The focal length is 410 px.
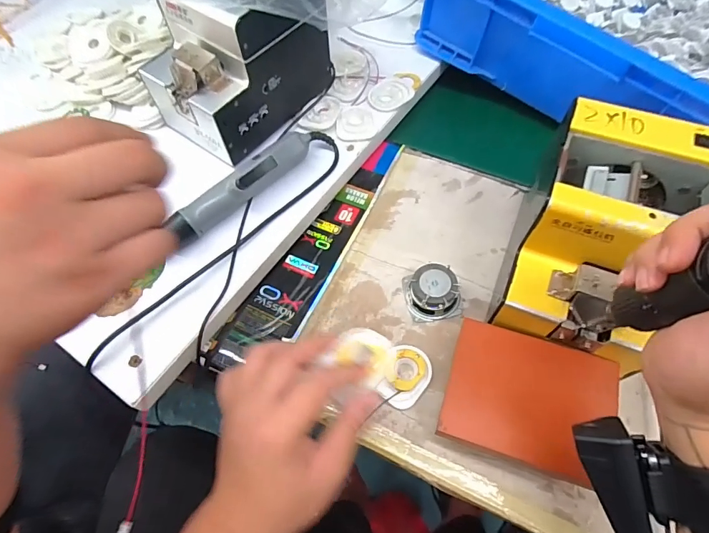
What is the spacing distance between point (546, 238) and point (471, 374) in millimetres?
140

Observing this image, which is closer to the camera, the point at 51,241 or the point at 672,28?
the point at 51,241

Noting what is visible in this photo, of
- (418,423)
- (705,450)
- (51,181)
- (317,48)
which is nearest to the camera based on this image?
(51,181)

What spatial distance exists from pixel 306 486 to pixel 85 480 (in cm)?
38.6

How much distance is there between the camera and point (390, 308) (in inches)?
16.90

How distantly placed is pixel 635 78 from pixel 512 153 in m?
0.185

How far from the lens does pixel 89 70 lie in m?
0.529

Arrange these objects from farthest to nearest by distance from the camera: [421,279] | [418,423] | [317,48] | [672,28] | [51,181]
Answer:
[672,28]
[317,48]
[421,279]
[418,423]
[51,181]

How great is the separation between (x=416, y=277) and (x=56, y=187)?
30.8 cm

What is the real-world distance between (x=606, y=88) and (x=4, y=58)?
77.9 centimetres

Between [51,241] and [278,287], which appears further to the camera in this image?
[278,287]

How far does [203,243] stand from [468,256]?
0.290 metres

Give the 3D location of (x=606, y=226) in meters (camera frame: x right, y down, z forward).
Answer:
(0.183, -0.029, 0.302)

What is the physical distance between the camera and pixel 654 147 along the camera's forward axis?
1.091 ft

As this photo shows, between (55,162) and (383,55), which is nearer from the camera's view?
(55,162)

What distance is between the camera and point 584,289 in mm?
319

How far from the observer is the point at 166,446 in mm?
488

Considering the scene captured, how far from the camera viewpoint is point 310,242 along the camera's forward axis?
470mm

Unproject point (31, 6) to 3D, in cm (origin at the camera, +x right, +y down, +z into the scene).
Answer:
(-53.0, -42.5, 67.6)

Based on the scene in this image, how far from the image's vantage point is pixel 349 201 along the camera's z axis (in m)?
0.496

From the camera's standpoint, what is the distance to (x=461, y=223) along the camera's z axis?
48.1cm

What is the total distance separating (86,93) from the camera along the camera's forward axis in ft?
1.848

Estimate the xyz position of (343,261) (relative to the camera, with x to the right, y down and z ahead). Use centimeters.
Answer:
(-1.3, -0.5, 45.7)
